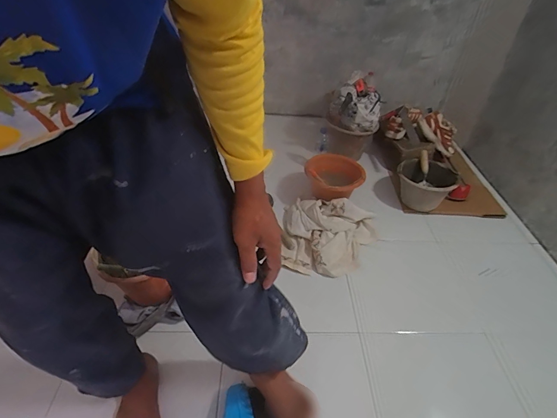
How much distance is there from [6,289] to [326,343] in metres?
0.860

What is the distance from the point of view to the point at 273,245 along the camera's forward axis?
0.506 meters

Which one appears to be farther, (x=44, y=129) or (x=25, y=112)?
(x=44, y=129)

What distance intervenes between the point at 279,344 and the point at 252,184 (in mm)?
346

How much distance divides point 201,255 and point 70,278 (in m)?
0.210

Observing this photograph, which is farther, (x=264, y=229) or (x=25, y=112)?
(x=264, y=229)

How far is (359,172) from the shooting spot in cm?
146.0

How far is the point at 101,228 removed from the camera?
1.578 feet

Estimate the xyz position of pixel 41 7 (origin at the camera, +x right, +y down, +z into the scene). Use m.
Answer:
(-0.125, -0.106, 0.182)

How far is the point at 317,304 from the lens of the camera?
1139mm

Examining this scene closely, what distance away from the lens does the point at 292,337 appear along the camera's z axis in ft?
2.349

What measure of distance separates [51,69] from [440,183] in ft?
5.224

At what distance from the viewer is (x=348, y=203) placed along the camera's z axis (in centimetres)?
138.9

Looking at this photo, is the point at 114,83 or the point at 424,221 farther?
the point at 424,221

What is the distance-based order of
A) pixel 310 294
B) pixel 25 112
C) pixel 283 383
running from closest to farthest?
pixel 25 112, pixel 283 383, pixel 310 294

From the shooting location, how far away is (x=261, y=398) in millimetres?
848

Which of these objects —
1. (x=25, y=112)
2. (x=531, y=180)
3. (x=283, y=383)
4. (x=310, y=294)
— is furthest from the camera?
(x=531, y=180)

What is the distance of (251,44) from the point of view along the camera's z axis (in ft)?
1.251

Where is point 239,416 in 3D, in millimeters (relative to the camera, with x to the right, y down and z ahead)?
(-93, 490, 795)

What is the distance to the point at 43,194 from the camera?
0.414 metres

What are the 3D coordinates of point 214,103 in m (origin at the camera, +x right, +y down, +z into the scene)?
(-0.079, -0.131, 0.422)

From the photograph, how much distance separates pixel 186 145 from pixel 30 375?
40.86 inches

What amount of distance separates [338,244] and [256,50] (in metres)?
0.960
